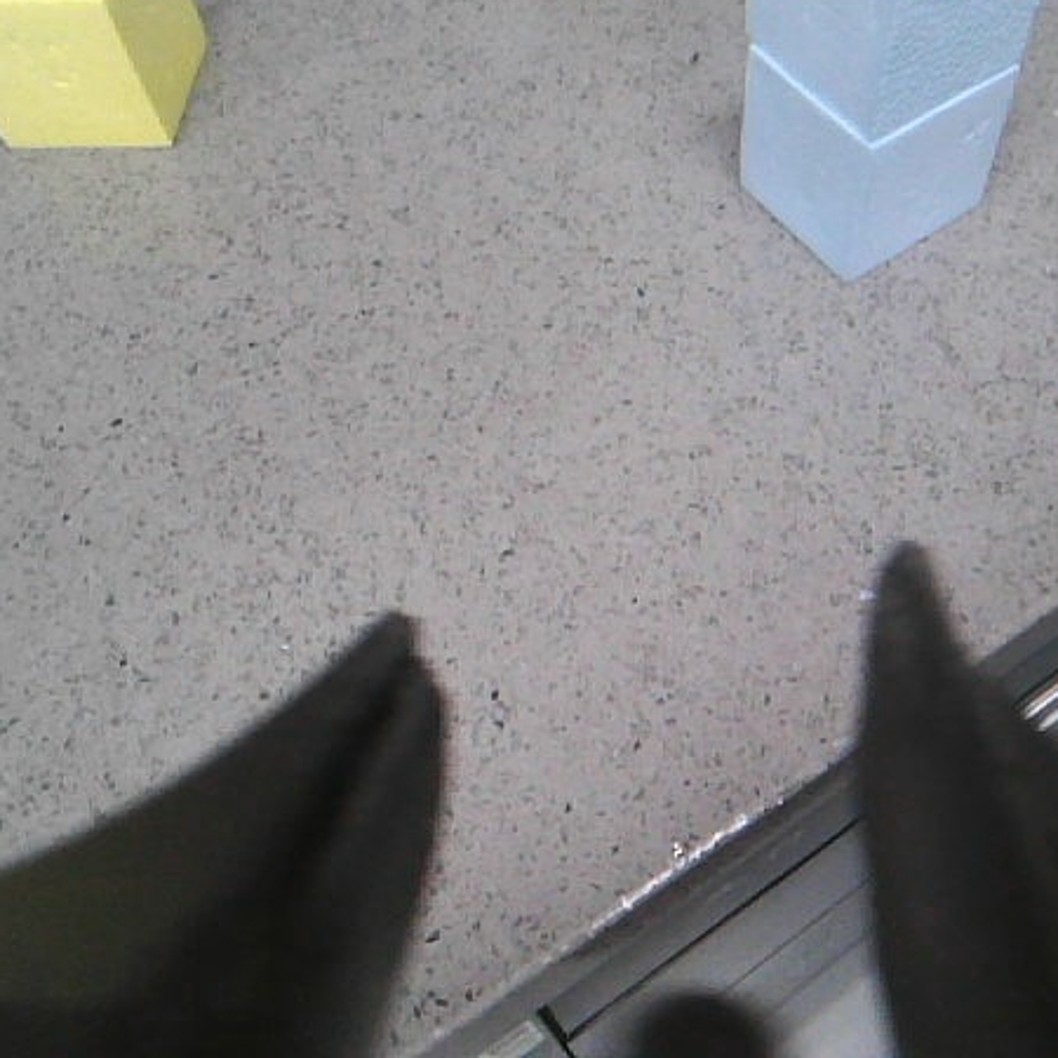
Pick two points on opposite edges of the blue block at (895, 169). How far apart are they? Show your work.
Physical span ≈ 8.2 cm
Edges: (741, 158), (987, 177)
Apparent span = √((987 - 741)² + (177 - 158)²) = 247 px
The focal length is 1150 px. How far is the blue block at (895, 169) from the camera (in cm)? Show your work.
Distance = focal length × physical span / apparent span = 1150 × 8.2 / 247 = 38.2 cm
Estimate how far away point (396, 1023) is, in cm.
26.2
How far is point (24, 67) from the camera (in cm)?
38.8
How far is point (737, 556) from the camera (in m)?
0.326
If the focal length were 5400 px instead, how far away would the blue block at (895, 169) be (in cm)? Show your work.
Distance = focal length × physical span / apparent span = 5400 × 8.2 / 247 = 179.3 cm
